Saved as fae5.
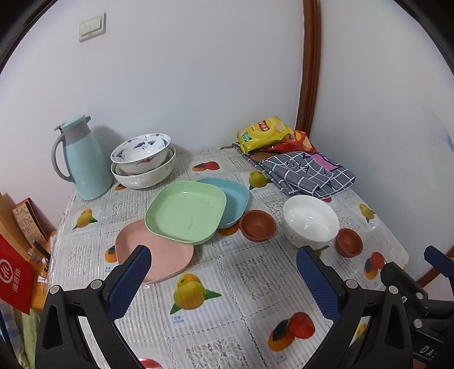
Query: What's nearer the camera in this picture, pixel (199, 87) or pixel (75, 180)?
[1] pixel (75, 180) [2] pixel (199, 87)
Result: 1
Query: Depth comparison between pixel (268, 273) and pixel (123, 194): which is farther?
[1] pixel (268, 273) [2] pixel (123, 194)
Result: 2
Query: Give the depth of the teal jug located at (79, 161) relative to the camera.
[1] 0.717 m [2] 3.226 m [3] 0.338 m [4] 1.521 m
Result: 3
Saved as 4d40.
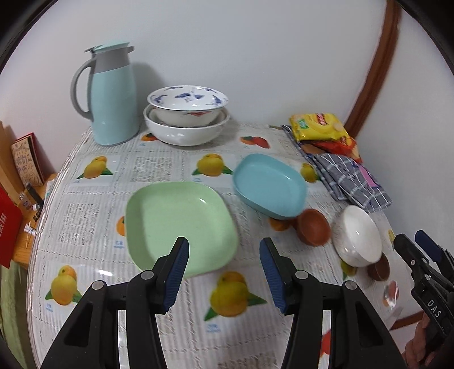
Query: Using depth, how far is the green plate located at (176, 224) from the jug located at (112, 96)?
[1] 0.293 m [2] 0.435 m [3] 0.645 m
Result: 1
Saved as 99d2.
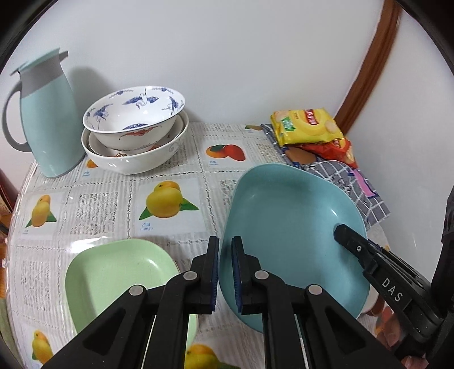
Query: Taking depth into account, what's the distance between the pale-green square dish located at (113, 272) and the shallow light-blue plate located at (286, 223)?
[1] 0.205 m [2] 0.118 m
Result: 1
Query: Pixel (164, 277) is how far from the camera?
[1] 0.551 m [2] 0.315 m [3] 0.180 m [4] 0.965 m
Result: 3
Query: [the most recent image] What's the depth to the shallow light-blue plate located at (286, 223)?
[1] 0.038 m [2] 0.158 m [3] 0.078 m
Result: 2
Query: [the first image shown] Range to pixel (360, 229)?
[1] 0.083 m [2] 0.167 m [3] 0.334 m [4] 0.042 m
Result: 3
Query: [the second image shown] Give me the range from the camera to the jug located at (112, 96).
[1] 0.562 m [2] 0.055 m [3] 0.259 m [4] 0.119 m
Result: 3
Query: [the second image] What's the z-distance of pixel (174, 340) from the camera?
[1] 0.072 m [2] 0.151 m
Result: 2
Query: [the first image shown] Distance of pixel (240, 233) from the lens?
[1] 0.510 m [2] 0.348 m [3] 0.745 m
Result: 2
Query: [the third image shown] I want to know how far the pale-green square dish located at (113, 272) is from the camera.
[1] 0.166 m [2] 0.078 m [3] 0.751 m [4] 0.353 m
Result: 1
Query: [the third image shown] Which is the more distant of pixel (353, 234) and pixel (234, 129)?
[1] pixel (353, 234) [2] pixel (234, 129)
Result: 2
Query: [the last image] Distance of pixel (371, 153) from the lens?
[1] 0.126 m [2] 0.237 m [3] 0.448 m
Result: 3
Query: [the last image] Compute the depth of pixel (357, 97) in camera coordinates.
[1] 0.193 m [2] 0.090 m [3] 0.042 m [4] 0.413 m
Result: 4
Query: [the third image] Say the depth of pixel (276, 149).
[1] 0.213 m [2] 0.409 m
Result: 2
